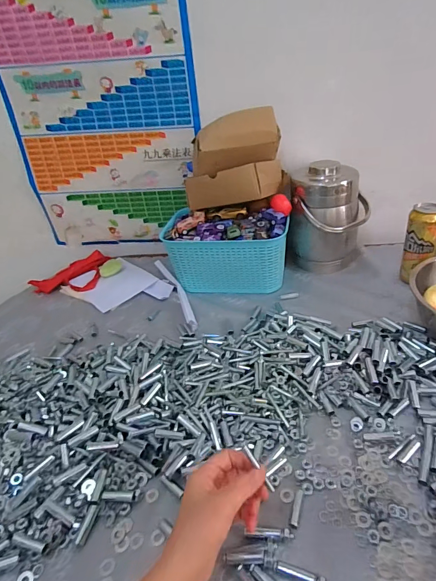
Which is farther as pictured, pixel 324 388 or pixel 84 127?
pixel 84 127

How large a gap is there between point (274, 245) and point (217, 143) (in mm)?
233

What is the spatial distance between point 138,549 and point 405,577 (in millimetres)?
281

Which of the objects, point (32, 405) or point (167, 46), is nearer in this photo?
point (32, 405)

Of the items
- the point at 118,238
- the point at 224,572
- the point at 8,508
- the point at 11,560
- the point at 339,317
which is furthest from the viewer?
the point at 118,238

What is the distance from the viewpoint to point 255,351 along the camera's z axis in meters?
0.607

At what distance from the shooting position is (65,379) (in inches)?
24.27

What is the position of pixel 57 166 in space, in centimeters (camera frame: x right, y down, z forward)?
(-41.1, -32.1, 93.5)

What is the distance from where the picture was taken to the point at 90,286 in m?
0.915

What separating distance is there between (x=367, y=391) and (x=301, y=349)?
0.119 m

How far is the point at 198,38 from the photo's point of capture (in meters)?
0.757

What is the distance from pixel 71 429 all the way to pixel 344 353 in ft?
1.378

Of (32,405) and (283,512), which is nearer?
(283,512)

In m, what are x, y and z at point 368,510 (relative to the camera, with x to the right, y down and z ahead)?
(0.172, 0.250, 0.405)

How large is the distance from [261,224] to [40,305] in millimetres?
562

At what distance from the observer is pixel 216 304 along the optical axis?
2.567ft

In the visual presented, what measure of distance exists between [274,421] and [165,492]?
167 mm

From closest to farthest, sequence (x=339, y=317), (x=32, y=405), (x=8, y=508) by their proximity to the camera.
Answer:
(x=8, y=508) < (x=32, y=405) < (x=339, y=317)

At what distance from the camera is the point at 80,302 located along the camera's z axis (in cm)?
86.9

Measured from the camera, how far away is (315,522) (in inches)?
15.95

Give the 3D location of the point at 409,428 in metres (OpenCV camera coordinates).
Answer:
(0.261, 0.187, 0.473)

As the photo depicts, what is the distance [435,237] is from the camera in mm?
670

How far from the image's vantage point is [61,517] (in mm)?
446
